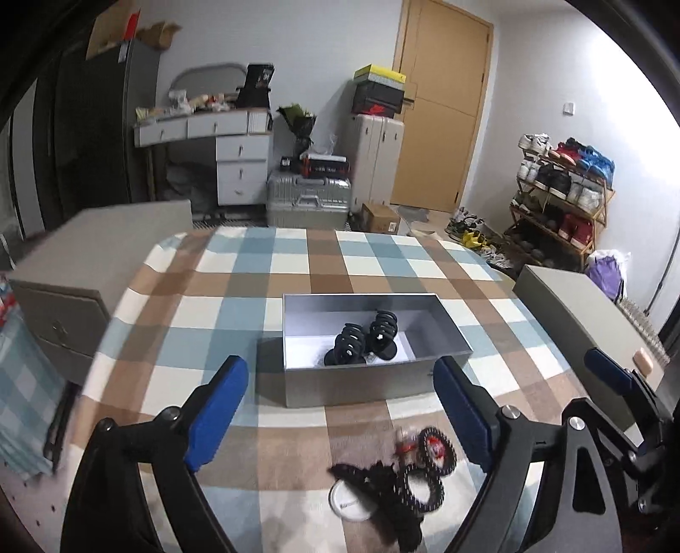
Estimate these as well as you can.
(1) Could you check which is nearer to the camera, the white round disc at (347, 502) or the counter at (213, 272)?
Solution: white round disc
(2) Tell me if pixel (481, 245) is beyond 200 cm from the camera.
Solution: no
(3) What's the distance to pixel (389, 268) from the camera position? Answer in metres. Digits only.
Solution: 0.460
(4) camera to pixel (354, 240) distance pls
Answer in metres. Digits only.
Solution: 0.535
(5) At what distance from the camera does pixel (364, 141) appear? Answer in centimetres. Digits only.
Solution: 138.6
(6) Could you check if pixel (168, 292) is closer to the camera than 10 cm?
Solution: no
